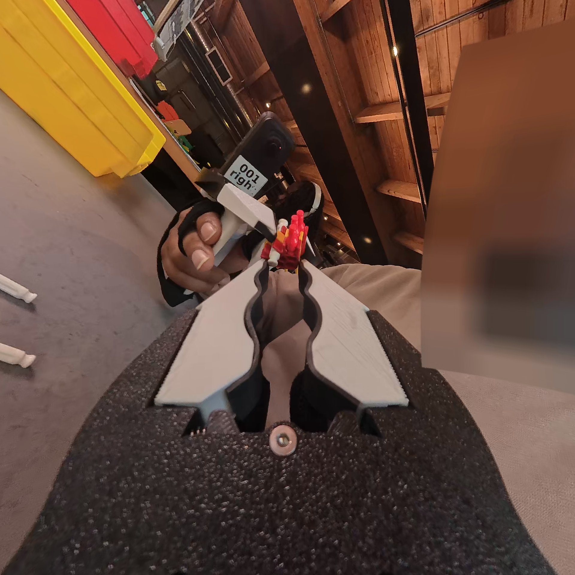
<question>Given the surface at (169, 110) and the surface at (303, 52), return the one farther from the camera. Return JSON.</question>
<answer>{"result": "surface at (303, 52)"}</answer>
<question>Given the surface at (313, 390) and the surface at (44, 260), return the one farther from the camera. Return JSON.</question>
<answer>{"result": "surface at (44, 260)"}</answer>
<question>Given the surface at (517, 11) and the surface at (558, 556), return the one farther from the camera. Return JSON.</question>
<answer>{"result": "surface at (517, 11)"}</answer>
